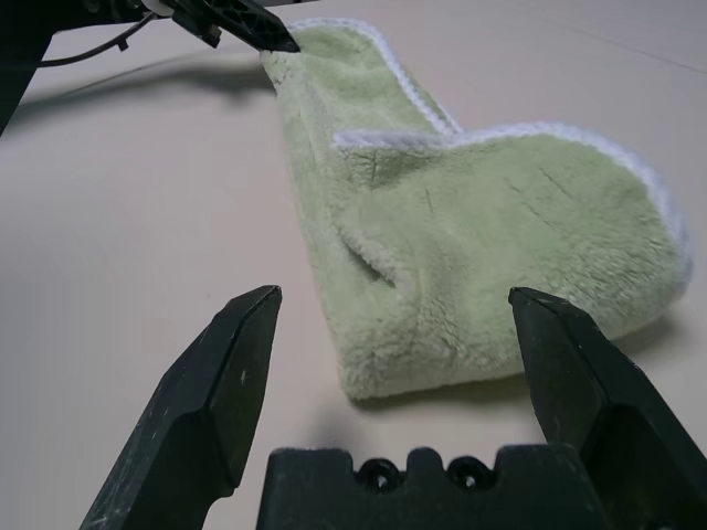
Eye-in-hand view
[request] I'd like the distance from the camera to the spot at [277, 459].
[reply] around 63 mm
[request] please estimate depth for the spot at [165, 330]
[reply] around 179 mm
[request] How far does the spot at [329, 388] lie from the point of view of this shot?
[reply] around 158 mm
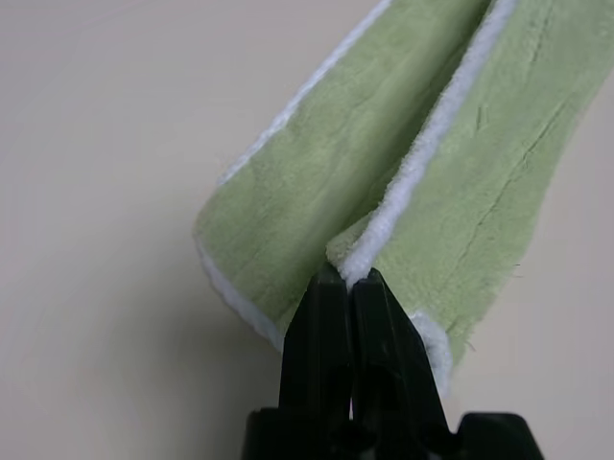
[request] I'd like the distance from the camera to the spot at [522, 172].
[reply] around 177 mm
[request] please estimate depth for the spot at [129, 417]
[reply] around 169 mm
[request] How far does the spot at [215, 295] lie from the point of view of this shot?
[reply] around 181 mm
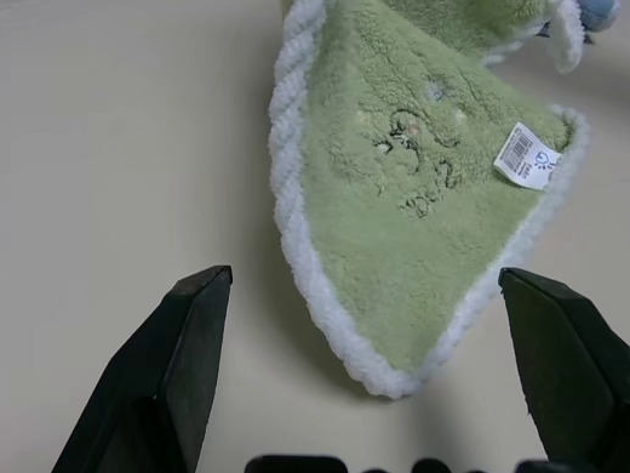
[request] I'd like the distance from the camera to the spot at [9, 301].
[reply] around 177 mm
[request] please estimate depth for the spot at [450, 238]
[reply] around 208 mm
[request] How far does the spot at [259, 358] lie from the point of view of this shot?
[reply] around 169 mm
